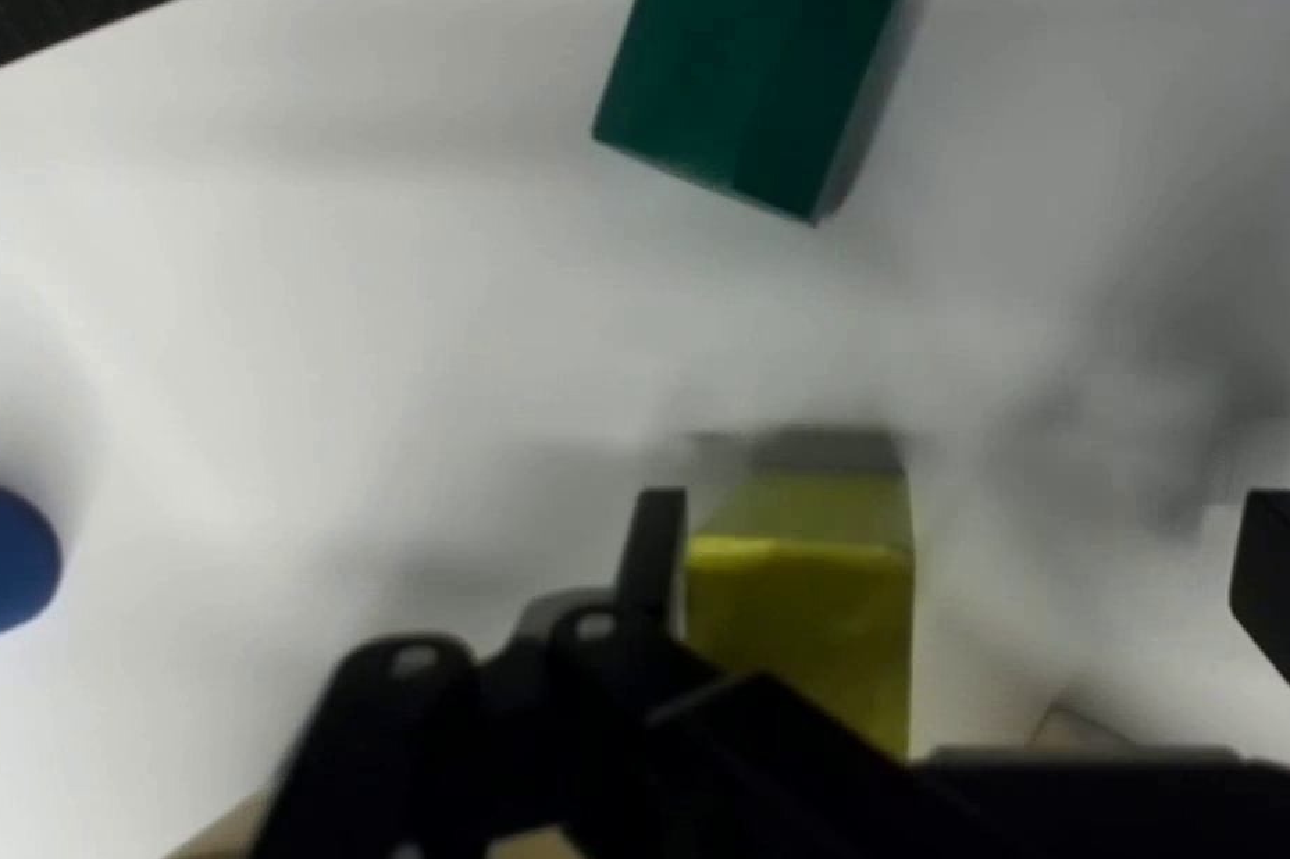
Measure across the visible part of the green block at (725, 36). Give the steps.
Actual size ≈ 3.8 cm
Endpoints: (633, 3), (861, 85)
Size in the image = √((861 - 633)² + (85 - 3)²) = 242 px
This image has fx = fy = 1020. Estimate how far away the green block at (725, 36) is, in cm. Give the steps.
Depth = focal length × actual size / size in the image = 1020 × 3.8 / 242 = 16.0 cm
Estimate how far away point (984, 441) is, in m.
0.185
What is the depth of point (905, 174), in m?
0.181
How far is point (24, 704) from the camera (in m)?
0.214
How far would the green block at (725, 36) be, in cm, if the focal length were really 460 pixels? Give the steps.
Depth = focal length × actual size / size in the image = 460 × 3.8 / 242 = 7.2 cm
